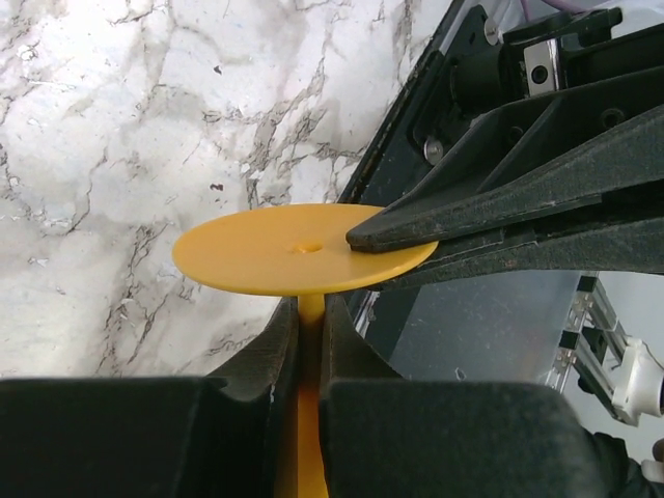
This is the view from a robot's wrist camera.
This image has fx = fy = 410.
Tell me whether the spot at (418, 42) is closer to the camera than the spot at (190, 21). Reply YES or NO.
Answer:
NO.
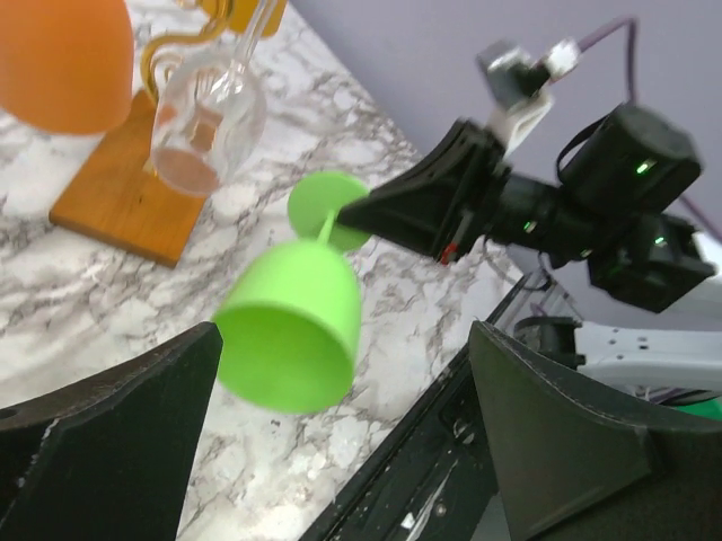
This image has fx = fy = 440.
Tell me whether the spot at (382, 176) is closer to the camera than the spot at (31, 43). Reply YES or NO.
Answer:
NO.
